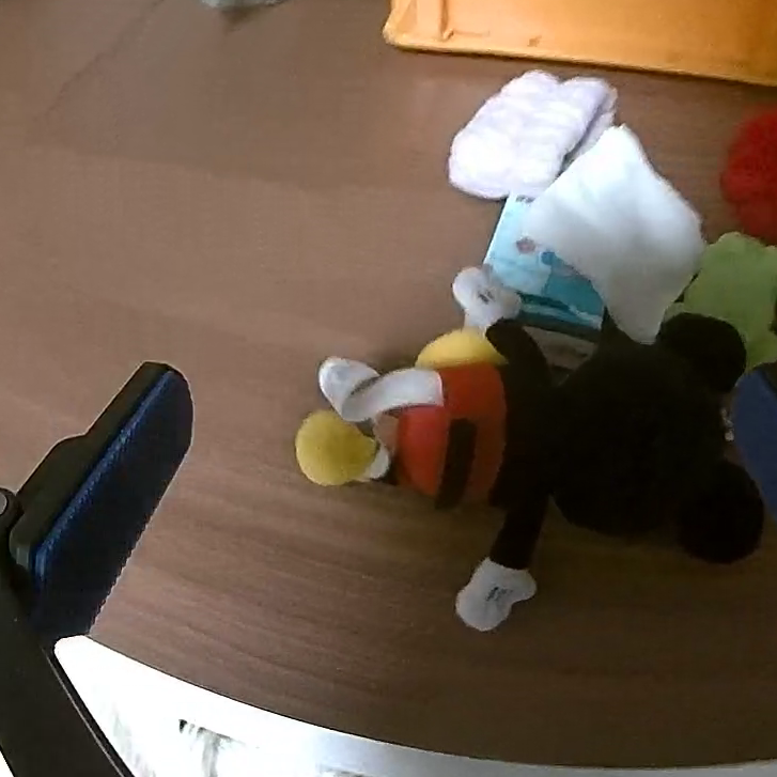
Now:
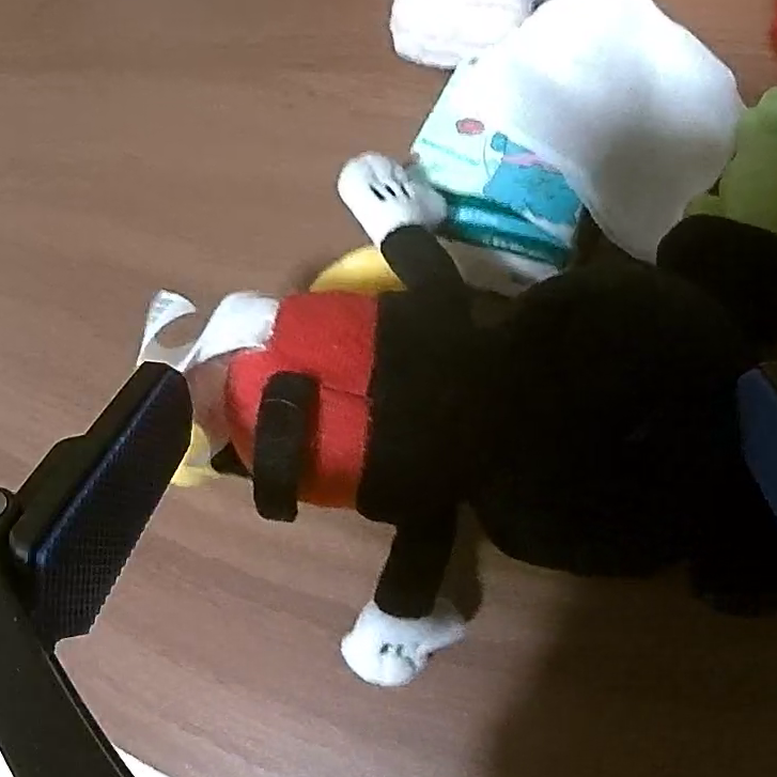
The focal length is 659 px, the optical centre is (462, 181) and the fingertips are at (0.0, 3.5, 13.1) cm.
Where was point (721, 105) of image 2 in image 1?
[692, 237]
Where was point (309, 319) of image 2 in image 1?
[463, 385]
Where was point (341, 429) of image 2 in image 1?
[486, 453]
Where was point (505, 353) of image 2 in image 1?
[578, 399]
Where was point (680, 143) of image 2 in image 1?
[665, 262]
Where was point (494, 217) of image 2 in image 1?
[550, 310]
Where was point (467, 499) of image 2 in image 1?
[552, 493]
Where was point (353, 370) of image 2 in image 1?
[493, 416]
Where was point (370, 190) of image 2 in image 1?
[477, 295]
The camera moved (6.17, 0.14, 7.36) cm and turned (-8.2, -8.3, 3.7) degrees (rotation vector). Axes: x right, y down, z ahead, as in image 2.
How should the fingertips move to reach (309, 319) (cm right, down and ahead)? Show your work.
Match in image 1: (463, 385)
Lens distortion: small
With the camera's turn undone = (463, 385) rotated by (8.2, 8.3, -3.7) degrees = (568, 284)
Parallax in x = 568 - 309 = 259 px
Pixels from centre = 568 - 462 = 106 px
Depth = (focal length * move right - pixels from centre * move ahead) / parallax = (659 * 6.17 - 106 * 7.36) / 259 = (4066.03 - 780.16) / 259 = 3285.87 / 259 = 12.7 cm
Right of the camera ≈ -3.1 cm
Down from the camera ≈ 2.8 cm
From the fingertips = (right, down, depth) - fingertips = (-3.1, 2.8, 12.7) - (0.0, 3.5, 13.1) = (-3.1, -0.7, -0.4) cm
Between the fingers? maybe
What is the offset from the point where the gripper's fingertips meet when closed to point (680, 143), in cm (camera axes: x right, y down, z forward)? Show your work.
Match in image 1: (665, 262)
Lens distortion: small
With the camera's turn undone = (665, 262) rotated by (8.2, 8.3, -3.7) degrees = (776, 152)
Parallax in x = 776 - 680 = 96 px
Pixels from centre = 776 - 462 = 314 px
Depth = (focal length * move right - pixels from centre * move ahead) / parallax = (659 * 6.17 - 314 * 7.36) / 96 = (4066.03 - 2311.04) / 96 = 1754.99 / 96 = 18.3 cm
Right of the camera ≈ 6.3 cm
Down from the camera ≈ -1.1 cm
From the fingertips = (right, down, depth) - fingertips = (6.3, -1.1, 18.3) - (0.0, 3.5, 13.1) = (6.3, -4.6, 5.2) cm
Between the fingers? no
